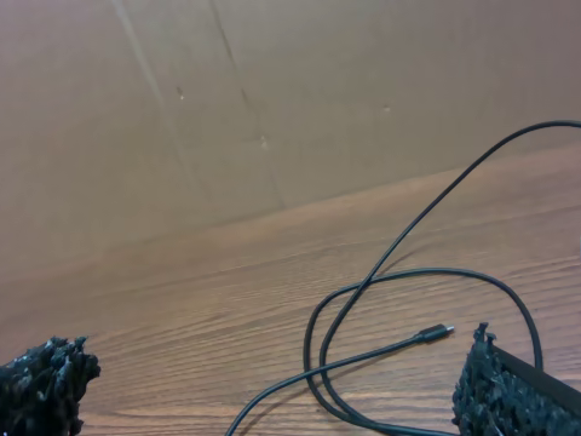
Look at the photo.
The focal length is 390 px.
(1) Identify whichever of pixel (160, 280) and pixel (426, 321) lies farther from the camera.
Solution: Pixel (160, 280).
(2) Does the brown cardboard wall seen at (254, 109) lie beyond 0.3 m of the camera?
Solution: Yes.
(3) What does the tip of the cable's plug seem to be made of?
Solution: It seems to be made of shiny metal.
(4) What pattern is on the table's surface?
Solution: It has a streaky wood-grain pattern.
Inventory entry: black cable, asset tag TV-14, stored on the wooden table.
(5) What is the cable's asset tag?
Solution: TV-14
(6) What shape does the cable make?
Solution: A loose loop
